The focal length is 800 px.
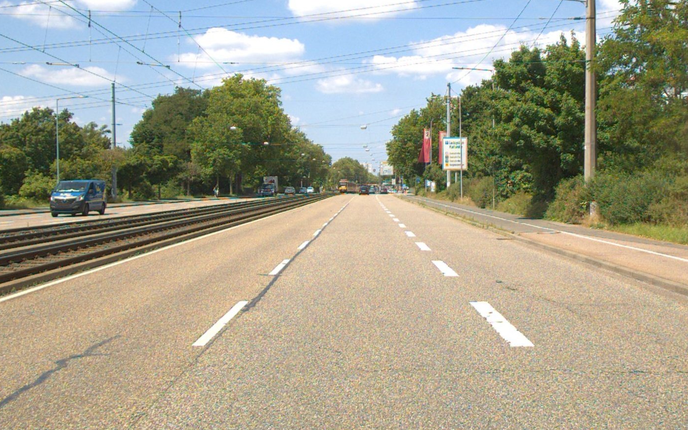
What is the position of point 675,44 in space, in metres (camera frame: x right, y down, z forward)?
(10.68, -5.23, 24.93)

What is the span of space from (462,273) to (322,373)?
7.61m

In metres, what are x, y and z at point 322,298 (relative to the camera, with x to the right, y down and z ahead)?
(-0.29, 1.10, 11.08)

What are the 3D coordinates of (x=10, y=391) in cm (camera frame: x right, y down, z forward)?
(-252, 127, 628)

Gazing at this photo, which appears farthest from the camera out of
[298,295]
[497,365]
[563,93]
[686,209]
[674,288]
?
[563,93]

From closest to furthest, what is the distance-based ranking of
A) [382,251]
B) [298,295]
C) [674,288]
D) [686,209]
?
[298,295] < [674,288] < [382,251] < [686,209]

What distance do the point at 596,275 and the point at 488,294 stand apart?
358 centimetres

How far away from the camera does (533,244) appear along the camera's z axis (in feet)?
71.9

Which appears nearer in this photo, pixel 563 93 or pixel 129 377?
pixel 129 377

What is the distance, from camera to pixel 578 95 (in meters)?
34.5

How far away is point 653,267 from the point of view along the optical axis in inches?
554

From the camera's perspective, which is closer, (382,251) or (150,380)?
(150,380)

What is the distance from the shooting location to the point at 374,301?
10747 millimetres

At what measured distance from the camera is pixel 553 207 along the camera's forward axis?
3355cm

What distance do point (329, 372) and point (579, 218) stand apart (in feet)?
78.2

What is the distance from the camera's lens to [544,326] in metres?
8.78

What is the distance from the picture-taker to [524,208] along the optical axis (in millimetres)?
40083

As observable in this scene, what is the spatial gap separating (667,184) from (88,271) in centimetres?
1670

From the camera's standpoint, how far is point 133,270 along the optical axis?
48.4 feet

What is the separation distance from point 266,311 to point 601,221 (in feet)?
62.5

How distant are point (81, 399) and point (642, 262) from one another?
11.9 m

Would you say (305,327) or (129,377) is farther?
(305,327)

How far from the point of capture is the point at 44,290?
472 inches
